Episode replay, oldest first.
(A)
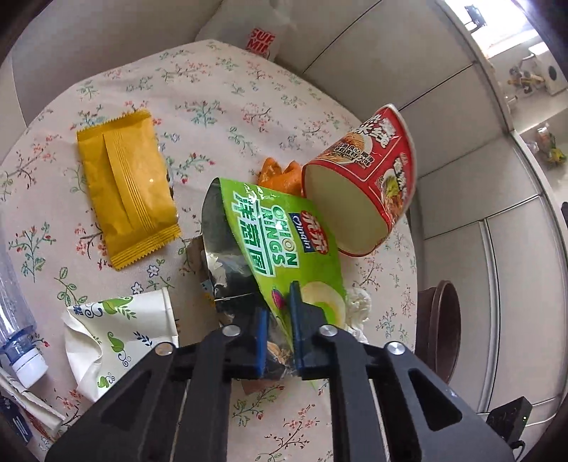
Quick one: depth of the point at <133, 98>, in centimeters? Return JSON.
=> {"estimate_cm": 15.9}
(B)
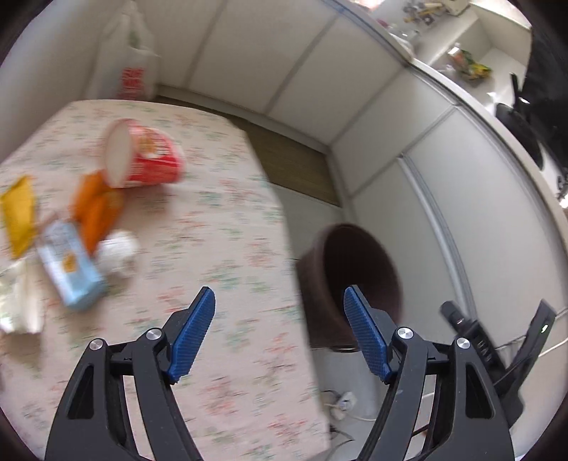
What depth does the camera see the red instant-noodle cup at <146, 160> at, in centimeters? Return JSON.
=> {"estimate_cm": 22.2}
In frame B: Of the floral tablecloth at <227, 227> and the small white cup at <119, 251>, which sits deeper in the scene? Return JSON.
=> {"estimate": "floral tablecloth"}
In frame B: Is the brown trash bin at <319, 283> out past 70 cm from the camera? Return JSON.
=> {"estimate": false}
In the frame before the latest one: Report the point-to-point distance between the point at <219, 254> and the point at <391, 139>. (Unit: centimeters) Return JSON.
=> {"estimate_cm": 15.4}
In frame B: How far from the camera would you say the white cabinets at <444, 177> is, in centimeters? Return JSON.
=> {"estimate_cm": 52.8}
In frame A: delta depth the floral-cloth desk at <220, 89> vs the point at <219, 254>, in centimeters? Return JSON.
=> {"estimate_cm": 11.2}
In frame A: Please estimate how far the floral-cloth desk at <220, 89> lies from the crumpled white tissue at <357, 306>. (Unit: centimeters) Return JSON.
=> {"estimate_cm": 29.3}
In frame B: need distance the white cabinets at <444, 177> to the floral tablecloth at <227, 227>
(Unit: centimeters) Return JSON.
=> {"estimate_cm": 65.4}
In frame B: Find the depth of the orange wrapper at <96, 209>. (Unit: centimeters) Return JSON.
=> {"estimate_cm": 20.4}
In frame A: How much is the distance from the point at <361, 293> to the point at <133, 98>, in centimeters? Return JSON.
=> {"estimate_cm": 31.0}
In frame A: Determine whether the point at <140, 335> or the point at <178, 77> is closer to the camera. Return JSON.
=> {"estimate": "point at <140, 335>"}
